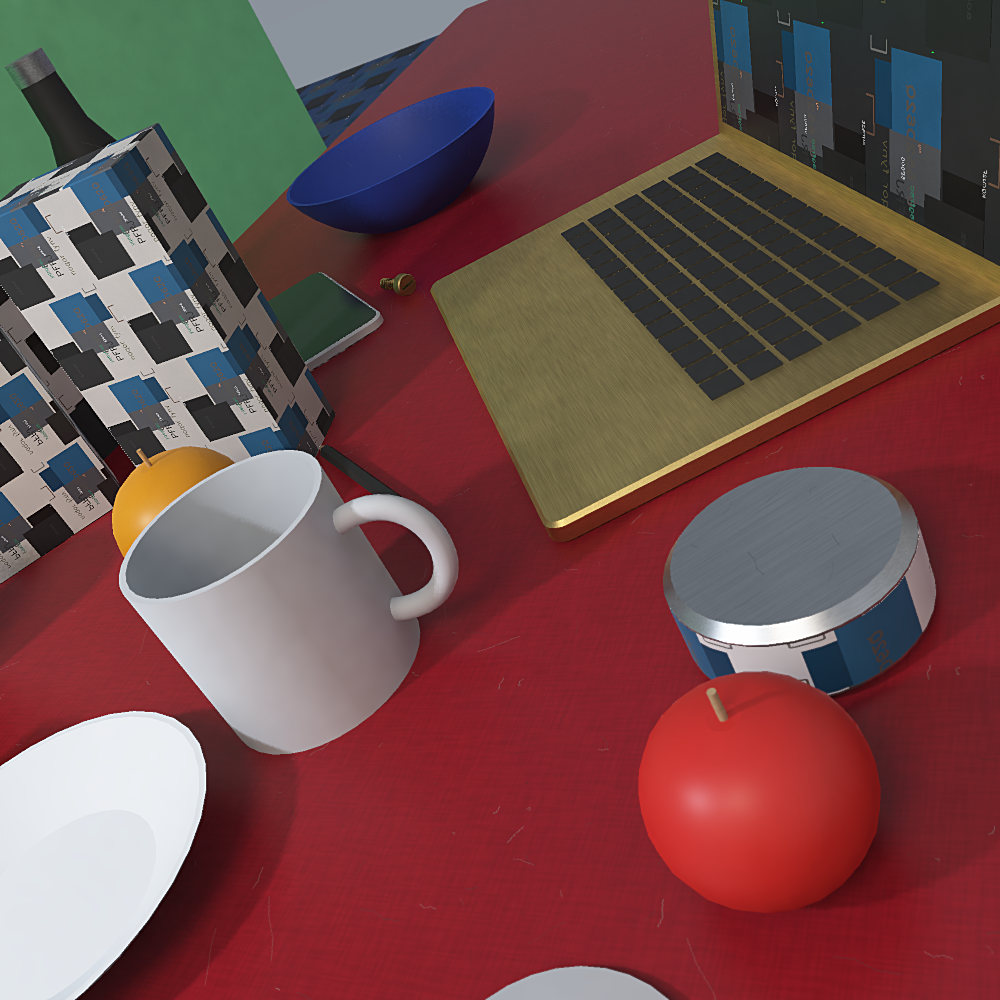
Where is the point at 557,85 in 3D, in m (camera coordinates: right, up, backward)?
(0.052, 0.377, -1.049)

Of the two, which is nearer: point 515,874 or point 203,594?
point 515,874

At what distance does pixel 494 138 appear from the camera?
1.003m

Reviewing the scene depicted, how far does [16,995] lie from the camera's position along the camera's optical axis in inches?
16.19

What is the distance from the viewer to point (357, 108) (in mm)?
4679

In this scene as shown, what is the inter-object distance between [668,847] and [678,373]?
0.284 metres

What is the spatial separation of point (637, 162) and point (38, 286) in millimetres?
417

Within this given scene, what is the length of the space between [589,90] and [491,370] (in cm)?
47.4

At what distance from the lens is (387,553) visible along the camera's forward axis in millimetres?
546

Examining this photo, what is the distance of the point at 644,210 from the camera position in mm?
703

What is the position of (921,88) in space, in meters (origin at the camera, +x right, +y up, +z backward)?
(0.183, 0.179, -0.501)

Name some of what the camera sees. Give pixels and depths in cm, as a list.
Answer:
- box (155,307): 59.3 cm
- phone (323,318): 80.8 cm

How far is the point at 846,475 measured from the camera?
0.392 m

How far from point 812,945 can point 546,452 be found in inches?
10.80

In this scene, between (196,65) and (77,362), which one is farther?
(196,65)

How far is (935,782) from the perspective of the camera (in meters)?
0.327

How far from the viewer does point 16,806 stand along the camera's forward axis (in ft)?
1.595

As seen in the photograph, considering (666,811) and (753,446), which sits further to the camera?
(753,446)
